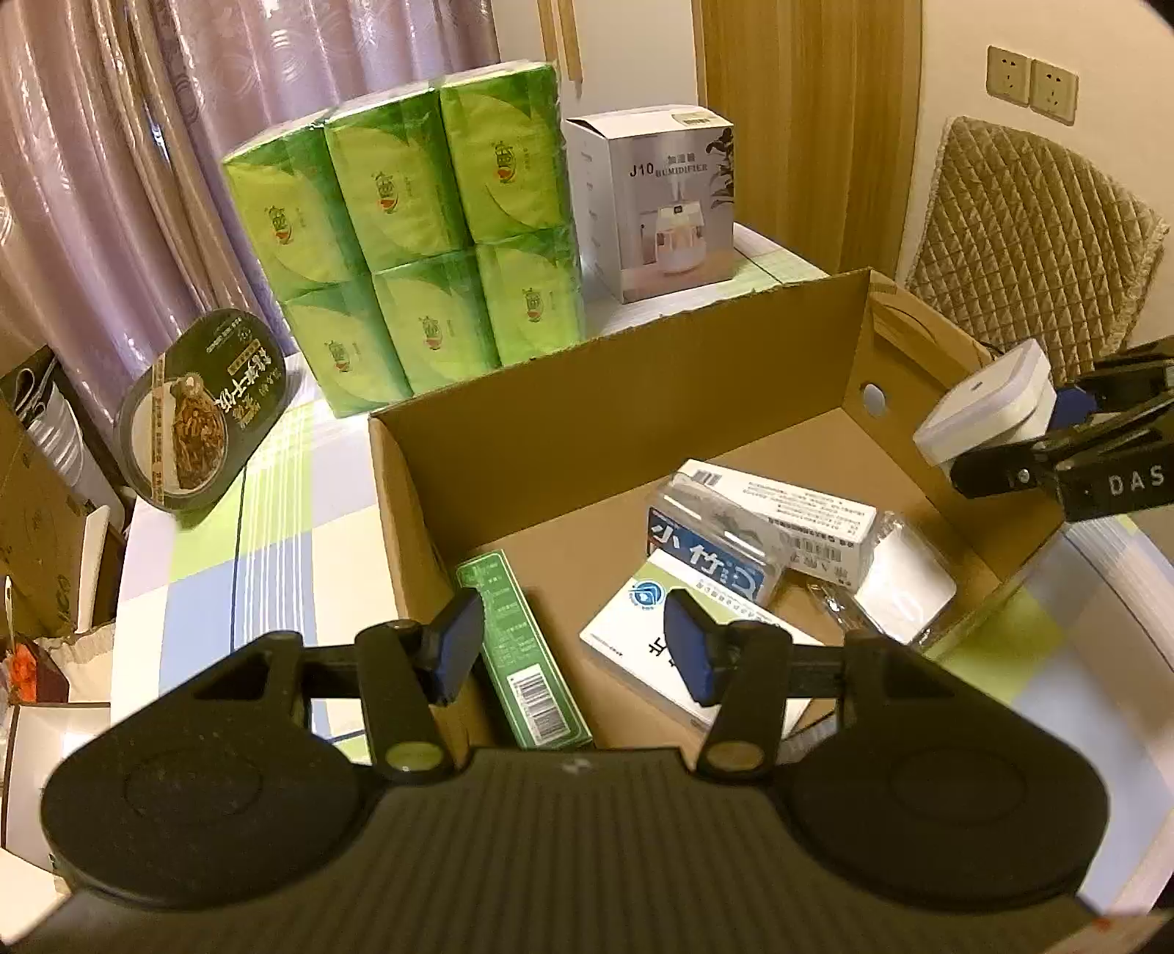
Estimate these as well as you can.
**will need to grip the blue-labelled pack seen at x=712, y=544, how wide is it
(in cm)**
4.1 centimeters

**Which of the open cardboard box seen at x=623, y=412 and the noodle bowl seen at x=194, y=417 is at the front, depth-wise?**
the open cardboard box

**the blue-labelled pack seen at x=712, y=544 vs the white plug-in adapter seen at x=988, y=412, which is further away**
the blue-labelled pack

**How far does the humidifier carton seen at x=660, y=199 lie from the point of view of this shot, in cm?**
47.2 centimeters

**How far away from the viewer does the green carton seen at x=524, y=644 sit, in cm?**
24.6 centimeters

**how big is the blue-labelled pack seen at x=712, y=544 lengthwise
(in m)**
0.081 meters

